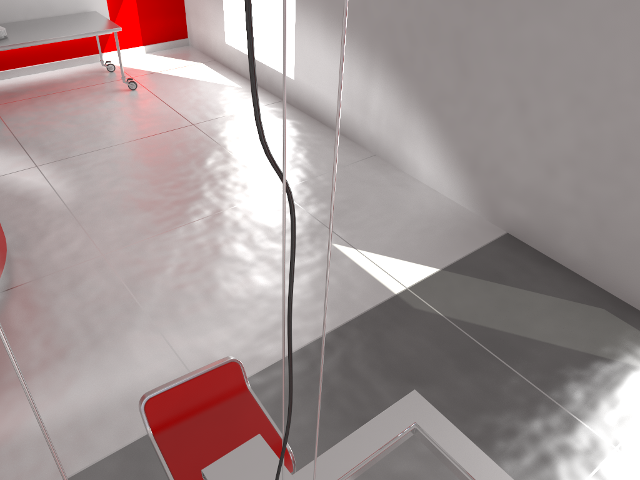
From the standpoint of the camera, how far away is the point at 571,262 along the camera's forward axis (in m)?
3.93

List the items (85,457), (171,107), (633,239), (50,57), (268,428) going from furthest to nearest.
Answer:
(50,57), (171,107), (633,239), (85,457), (268,428)

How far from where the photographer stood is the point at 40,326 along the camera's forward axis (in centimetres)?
332

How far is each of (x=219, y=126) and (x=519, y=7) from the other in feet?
10.0

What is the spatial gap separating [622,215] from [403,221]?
59.7 inches

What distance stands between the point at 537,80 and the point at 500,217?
109 cm

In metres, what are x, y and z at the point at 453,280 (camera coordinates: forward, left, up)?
(3.81, -0.92, -0.28)

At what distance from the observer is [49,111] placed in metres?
5.66

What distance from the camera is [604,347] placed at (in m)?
3.37

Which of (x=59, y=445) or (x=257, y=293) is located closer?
(x=59, y=445)

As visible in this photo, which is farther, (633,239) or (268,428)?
(633,239)

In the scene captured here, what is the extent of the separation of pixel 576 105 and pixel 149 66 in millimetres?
5105

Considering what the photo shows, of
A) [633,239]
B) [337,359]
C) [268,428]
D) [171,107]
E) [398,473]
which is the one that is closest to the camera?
[398,473]

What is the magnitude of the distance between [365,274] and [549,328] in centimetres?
122

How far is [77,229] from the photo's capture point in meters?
4.10

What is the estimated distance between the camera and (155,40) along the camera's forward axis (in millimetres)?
7164

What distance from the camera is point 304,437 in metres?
2.80

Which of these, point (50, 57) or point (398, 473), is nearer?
point (398, 473)

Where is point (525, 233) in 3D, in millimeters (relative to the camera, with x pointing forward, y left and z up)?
(4163, -1547, 49)

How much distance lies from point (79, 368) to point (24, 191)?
81.0 inches

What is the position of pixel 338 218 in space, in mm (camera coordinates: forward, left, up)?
(4353, -145, 169)

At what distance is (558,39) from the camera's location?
3447 mm

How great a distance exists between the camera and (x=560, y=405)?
302 centimetres
